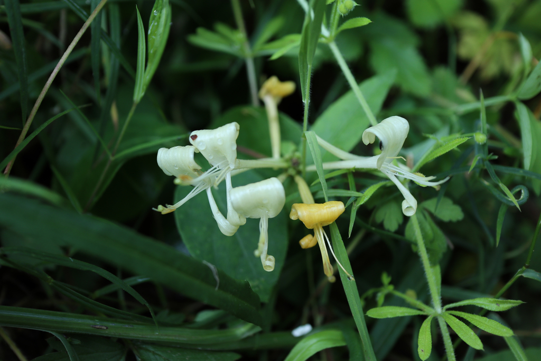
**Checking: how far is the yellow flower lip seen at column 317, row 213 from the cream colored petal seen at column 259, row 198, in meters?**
0.020 meters

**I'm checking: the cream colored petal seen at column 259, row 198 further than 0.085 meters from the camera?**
yes

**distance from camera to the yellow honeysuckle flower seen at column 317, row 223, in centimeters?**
13.2 centimeters

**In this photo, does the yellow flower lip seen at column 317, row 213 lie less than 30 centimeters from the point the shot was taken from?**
yes

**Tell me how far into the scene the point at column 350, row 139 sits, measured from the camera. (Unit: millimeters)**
181 millimeters

